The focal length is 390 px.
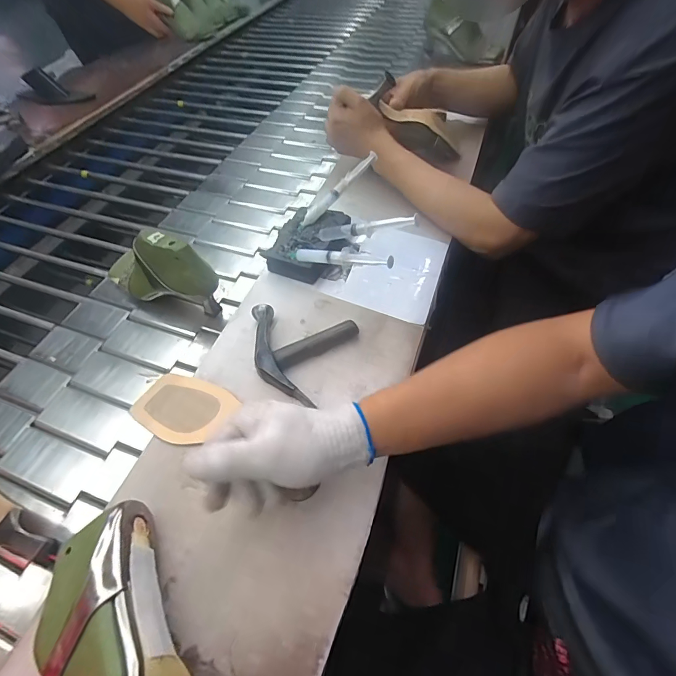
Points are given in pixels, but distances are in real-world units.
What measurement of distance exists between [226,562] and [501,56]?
138.2 centimetres

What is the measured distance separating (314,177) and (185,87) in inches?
28.33

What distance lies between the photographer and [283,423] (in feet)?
1.065

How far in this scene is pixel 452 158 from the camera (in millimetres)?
743

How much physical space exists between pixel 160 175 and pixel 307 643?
92.4 cm

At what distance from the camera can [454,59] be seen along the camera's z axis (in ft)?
3.644

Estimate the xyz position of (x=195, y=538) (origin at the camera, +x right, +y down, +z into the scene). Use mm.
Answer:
(-135, 189, 367)

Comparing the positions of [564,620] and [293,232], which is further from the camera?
[293,232]

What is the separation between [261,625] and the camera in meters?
0.327

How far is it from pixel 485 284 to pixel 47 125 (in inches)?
43.72

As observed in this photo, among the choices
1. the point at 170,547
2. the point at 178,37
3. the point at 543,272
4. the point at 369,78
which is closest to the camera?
the point at 170,547

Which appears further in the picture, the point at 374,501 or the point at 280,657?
the point at 374,501

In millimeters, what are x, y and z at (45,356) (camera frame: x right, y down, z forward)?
(-434, 27, 576)

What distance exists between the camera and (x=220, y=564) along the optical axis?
0.354 meters

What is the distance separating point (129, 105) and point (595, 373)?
133.2cm

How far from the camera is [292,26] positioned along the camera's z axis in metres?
1.632

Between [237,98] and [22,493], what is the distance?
1.109 meters

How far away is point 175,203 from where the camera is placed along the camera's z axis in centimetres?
81.5

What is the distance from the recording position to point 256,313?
19.77 inches

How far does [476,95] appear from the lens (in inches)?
30.60

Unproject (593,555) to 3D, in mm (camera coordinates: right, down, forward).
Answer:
(206, 175, 313)

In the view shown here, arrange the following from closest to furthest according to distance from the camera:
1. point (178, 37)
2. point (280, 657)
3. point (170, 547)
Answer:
point (280, 657) < point (170, 547) < point (178, 37)
